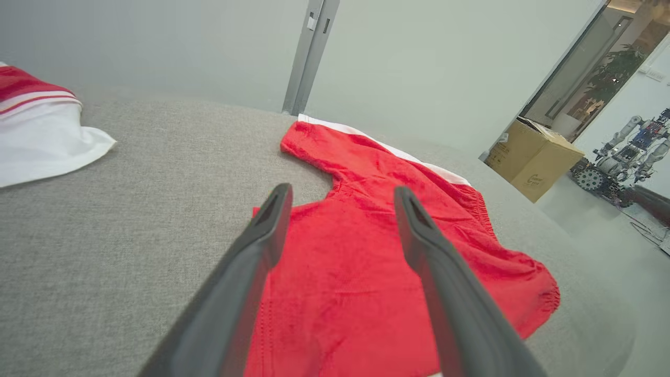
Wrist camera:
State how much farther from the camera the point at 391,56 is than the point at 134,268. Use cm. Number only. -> 52.7
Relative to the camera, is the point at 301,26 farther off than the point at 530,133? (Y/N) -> N
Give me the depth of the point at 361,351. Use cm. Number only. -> 15.5
